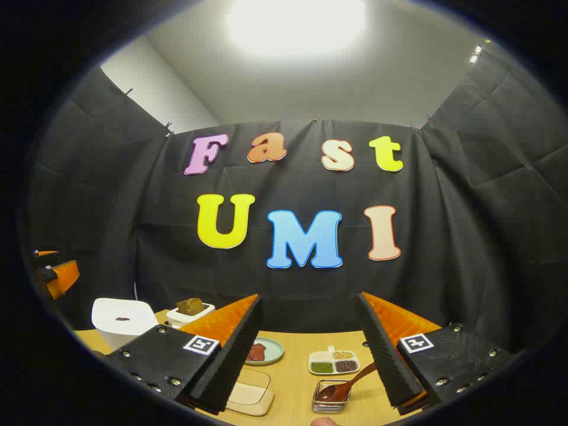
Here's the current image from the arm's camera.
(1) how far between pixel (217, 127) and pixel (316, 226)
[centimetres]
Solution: Looks like 112.5 cm.
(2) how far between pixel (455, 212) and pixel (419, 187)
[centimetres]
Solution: Looks like 29.2 cm.
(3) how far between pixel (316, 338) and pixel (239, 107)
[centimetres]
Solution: Looks like 347.3 cm.
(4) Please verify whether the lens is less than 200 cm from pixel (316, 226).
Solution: Yes
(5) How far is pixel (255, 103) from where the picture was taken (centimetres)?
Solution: Depth: 256.5 cm.
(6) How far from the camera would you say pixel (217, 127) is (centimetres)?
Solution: Approximately 126.5 cm.
